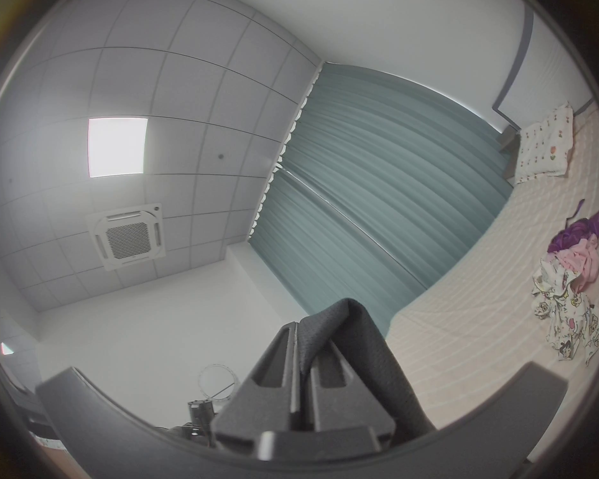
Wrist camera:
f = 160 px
Range to the point at (x=189, y=170)?
(A) 1.58 metres (B) 2.30 metres (C) 3.34 metres (D) 1.09 metres
(A)
Which is closer: the point at (x=283, y=295), the point at (x=290, y=105)?
(A) the point at (x=290, y=105) (B) the point at (x=283, y=295)
(A)
Tell me the distance from the viewpoint to the point at (x=249, y=156).
(A) 1.45 metres (B) 2.87 metres (C) 4.05 metres (D) 2.04 metres
(D)
Distance of the point at (x=290, y=105) relative to the point at (x=249, y=156)?
(A) 0.21 metres (B) 0.10 metres (C) 0.91 metres (D) 0.44 metres
(C)
